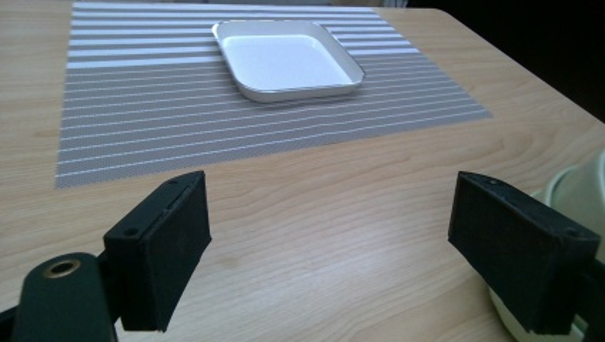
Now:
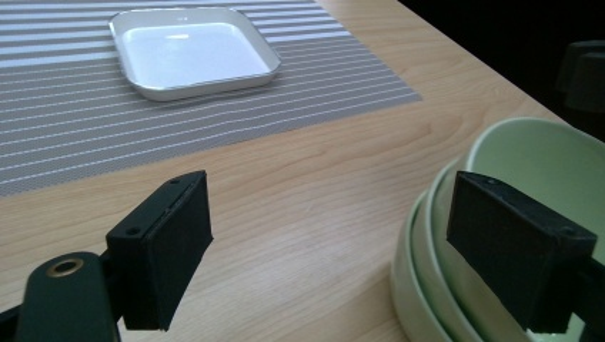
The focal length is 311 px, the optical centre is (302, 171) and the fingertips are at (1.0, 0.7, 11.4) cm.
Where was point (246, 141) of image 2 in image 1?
[338, 143]
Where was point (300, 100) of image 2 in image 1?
[381, 110]
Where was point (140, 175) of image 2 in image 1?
[252, 166]
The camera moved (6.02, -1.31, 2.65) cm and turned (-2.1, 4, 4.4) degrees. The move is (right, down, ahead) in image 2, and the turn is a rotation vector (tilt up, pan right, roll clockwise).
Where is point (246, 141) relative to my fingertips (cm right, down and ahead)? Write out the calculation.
Same point in image 1: (338, 143)
Lens distortion: small
Without the rotation = (338, 143) rotated by (2.1, -4, -4.4) degrees = (314, 130)
Parallax in x = 314 − 246 = 68 px
Pixels from centre = 314 − 302 = 12 px
Depth = (focal length × move right − pixels from centre × move ahead) ÷ parallax = (311 × 6.02 − 12 × 2.65) ÷ 68 = (1872.22 − 31.8) ÷ 68 = 1840.42 ÷ 68 = 27.1 cm
Right of the camera = (x − centre x) × depth ÷ focal length = (246 − 302) × 27.1 ÷ 311 = -4.9 cm
Down from the camera = (y − centre y) × depth ÷ focal length = (141 − 171) × 27.1 ÷ 311 = -2.6 cm
From the fingertips = (right, down, depth) − fingertips = (-4.9, -2.6, 27.1) − (1.0, 0.7, 11.4) = (-5.9, -3.3, 15.7) cm
Between the fingers? no
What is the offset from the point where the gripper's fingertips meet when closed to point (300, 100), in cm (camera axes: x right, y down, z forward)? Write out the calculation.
Same point in image 1: (381, 110)
Lens distortion: small
Without the rotation = (381, 110) rotated by (2.1, -4, -4.4) degrees = (354, 94)
Parallax in x = 354 − 300 = 54 px
Pixels from centre = 354 − 302 = 52 px
Depth = (focal length × move right − pixels from centre × move ahead) ÷ parallax = (311 × 6.02 − 52 × 2.65) ÷ 54 = (1872.22 − 137.8) ÷ 54 = 1734.42 ÷ 54 = 32.1 cm
Right of the camera = (x − centre x) × depth ÷ focal length = (300 − 302) × 32.1 ÷ 311 = -0.2 cm
Down from the camera = (y − centre y) × depth ÷ focal length = (100 − 171) × 32.1 ÷ 311 = -7.3 cm
From the fingertips = (right, down, depth) − fingertips = (-0.2, -7.3, 32.1) − (1.0, 0.7, 11.4) = (-1.2, -8.0, 20.7) cm
Between the fingers? no
